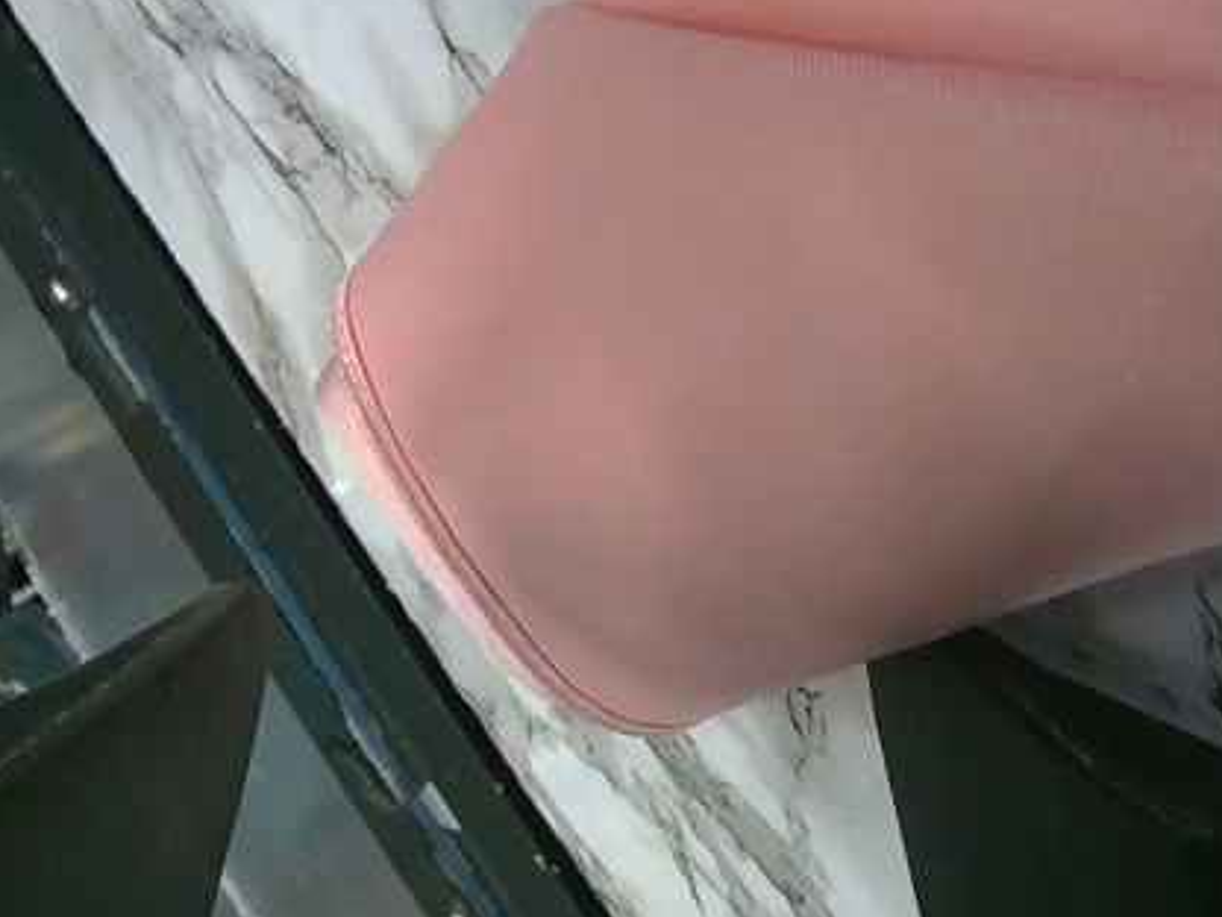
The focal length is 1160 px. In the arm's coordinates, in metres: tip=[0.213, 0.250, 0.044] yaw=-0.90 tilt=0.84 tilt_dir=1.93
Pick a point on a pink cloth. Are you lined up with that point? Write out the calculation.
Pink cloth: at (1003, 195)
Where the gripper would land, going straight down: (579, 600)
Error right in the image ≈ 0.045 m
Error up in the image ≈ 0.069 m
Image right, in the arm's axes = (cos(yaw), sin(yaw)) = (cos(-0.90), sin(-0.90)) = (0.622, -0.783)
Image up, in the arm's axes = (-sin(yaw), cos(yaw)) = (0.783, 0.622)
Move = error right · image right + error up · image up = 0.045 · (0.622, -0.783) + 0.069 · (0.783, 0.622) = (0.082, 0.008) m
Goal = tip + move = (0.213, 0.250) + (0.082, 0.008) = (0.295, 0.258) m
Length of the move = √(0.082² + 0.008²) = 0.082 m
Lined up (within 0.02 m)? 0.082 ≥ 0.02, so no
